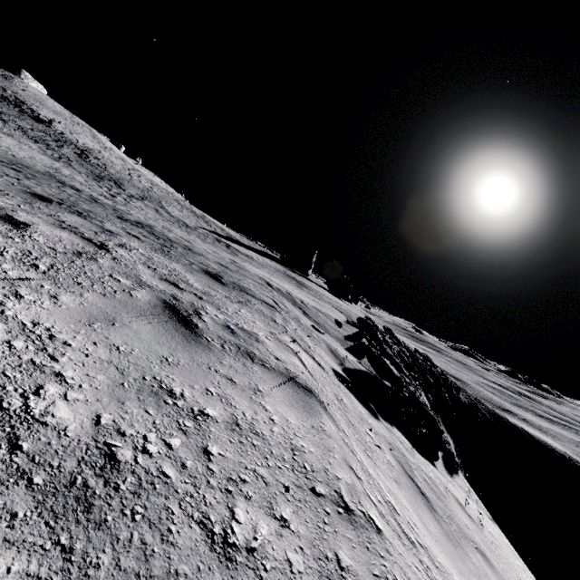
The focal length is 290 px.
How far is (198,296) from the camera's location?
4641 mm

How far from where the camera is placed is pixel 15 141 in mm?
22203

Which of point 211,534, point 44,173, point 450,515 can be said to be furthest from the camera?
point 44,173

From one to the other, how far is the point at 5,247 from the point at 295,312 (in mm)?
8567

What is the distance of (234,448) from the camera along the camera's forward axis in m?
1.81

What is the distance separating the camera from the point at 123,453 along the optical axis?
139cm

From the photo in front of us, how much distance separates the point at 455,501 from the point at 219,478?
5842 millimetres

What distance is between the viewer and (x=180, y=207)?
44906 mm

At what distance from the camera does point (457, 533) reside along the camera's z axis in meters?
4.16

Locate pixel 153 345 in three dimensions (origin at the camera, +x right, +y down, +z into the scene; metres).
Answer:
(-1.17, 0.48, 2.48)

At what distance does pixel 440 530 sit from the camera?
12.4 feet

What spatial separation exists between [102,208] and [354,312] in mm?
26463

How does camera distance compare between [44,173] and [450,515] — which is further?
[44,173]

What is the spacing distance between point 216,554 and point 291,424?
50.4 inches

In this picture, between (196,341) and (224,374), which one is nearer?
(224,374)

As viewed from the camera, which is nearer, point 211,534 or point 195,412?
point 211,534

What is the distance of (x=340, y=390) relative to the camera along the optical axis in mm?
5035

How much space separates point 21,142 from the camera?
24.0m

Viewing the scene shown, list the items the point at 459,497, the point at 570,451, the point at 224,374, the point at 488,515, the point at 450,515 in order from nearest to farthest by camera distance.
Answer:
the point at 224,374, the point at 450,515, the point at 459,497, the point at 488,515, the point at 570,451

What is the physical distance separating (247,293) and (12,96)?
196ft

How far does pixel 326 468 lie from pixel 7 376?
1991 millimetres

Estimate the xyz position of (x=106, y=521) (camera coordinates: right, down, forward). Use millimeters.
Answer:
(-688, 869, 1088)

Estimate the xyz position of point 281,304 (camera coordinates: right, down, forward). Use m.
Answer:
(-0.28, 0.45, 9.32)
